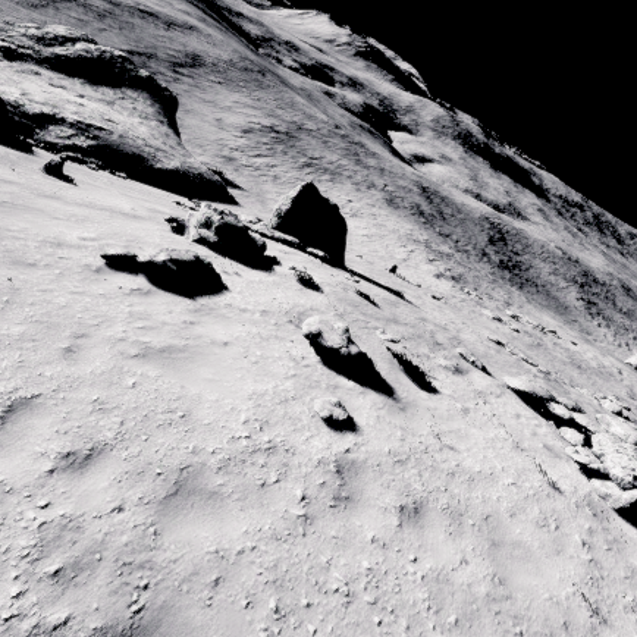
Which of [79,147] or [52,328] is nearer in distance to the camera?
[52,328]

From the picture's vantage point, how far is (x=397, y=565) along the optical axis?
19.3 feet

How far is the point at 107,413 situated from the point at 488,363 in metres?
10.6

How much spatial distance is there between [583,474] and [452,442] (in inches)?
94.6

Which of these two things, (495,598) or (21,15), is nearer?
(495,598)

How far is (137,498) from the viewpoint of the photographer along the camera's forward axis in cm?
526

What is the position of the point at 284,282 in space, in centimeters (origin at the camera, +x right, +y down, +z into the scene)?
(-87, -95, 1156)

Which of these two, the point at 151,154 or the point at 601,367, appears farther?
the point at 601,367

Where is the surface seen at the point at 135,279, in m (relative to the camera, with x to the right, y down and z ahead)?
(-3.67, -0.81, 9.18)

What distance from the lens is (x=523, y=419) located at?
10.1 metres

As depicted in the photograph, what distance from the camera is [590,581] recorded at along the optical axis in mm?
6781

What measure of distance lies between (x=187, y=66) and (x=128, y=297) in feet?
223

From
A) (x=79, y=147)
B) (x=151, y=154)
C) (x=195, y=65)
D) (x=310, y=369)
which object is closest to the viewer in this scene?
(x=310, y=369)

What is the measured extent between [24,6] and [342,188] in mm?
42666

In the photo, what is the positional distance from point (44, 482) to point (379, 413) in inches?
195

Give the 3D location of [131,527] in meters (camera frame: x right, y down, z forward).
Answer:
(-1.93, 2.10, 4.98)

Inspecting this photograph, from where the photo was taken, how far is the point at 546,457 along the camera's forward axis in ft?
29.0

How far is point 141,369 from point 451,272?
39.5 m

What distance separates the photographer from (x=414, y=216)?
205ft

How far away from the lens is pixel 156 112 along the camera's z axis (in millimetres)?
35052

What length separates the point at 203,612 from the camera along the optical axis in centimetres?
465

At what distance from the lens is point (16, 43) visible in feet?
103

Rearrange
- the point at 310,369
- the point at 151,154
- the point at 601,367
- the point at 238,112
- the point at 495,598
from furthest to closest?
the point at 238,112 → the point at 601,367 → the point at 151,154 → the point at 310,369 → the point at 495,598
